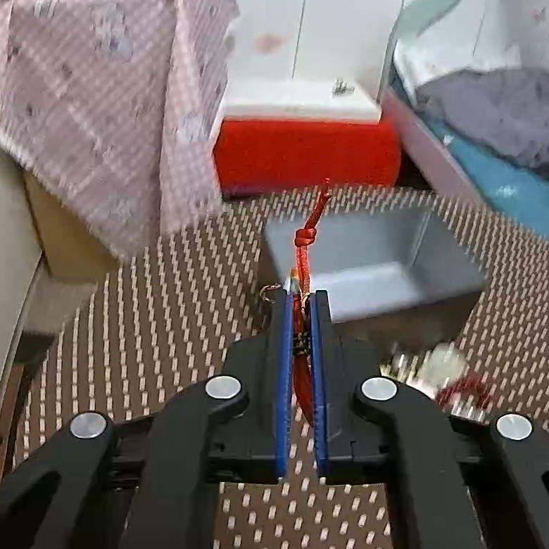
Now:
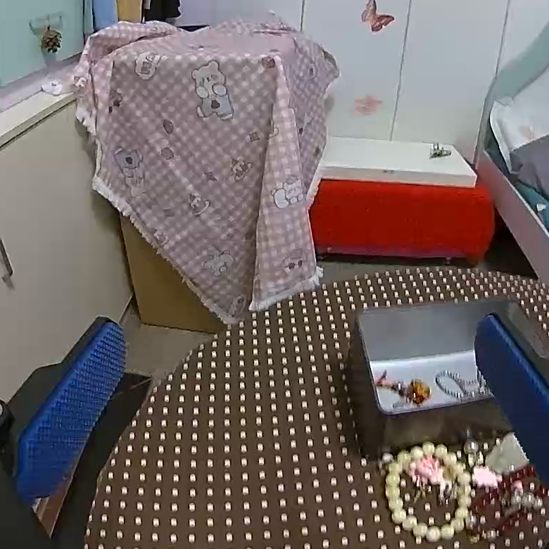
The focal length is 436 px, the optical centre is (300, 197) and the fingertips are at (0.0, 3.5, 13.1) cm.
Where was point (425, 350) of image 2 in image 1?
[342, 261]
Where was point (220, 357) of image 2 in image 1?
[128, 284]
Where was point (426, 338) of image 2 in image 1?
[341, 248]
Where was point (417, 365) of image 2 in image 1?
[333, 279]
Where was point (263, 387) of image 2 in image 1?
[173, 309]
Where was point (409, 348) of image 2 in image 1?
[325, 258]
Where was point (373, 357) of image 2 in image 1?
[284, 269]
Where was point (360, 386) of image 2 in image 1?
[273, 299]
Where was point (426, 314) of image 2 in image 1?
[339, 224]
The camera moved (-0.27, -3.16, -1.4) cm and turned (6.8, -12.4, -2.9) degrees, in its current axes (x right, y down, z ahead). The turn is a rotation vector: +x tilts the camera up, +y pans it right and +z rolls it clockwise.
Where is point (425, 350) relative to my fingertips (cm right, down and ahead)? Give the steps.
In image 1: (342, 261)
Lens distortion: too large to triangulate
Depth by eye: about 34.1 cm
Right of the camera: about 10.5 cm
Down from the camera: about 12.9 cm
From the fingertips = (right, down, depth) - fingertips = (10.5, 12.9, 34.1) - (0.0, 3.5, 13.1) = (10.5, 9.4, 21.0) cm
Is that point where the fingertips would close? no
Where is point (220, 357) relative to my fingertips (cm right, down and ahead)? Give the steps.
In image 1: (128, 284)
Lens distortion: too large to triangulate
Depth by eye: about 34.3 cm
Right of the camera: about -6.7 cm
Down from the camera: about 13.5 cm
From the fingertips = (right, down, depth) - fingertips = (-6.7, 13.5, 34.3) - (0.0, 3.5, 13.1) = (-6.7, 10.0, 21.2) cm
Is that point where the fingertips would close? no
